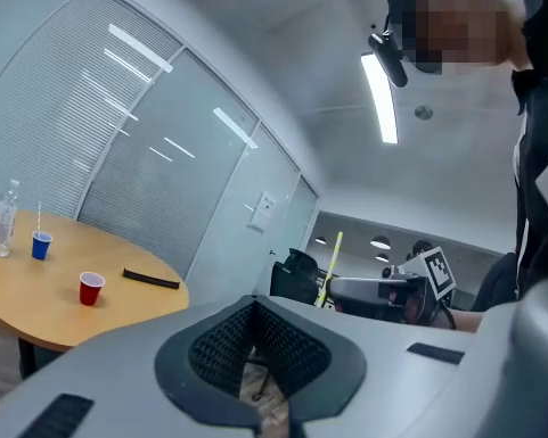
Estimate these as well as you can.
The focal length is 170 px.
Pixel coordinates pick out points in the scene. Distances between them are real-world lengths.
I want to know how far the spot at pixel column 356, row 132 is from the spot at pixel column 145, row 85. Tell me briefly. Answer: Roughly 119.4 inches.
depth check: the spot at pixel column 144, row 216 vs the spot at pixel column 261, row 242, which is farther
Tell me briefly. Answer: The spot at pixel column 261, row 242, it's more distant.
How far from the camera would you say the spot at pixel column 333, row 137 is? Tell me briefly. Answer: Close to 117.1 inches.
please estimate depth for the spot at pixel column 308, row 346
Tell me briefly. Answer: 2.9 inches or so.
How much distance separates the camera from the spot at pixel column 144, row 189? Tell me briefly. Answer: 44.0 inches.
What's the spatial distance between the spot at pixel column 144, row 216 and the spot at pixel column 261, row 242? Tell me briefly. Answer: Roughly 59.1 inches in a straight line.
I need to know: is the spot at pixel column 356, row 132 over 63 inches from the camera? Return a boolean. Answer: true
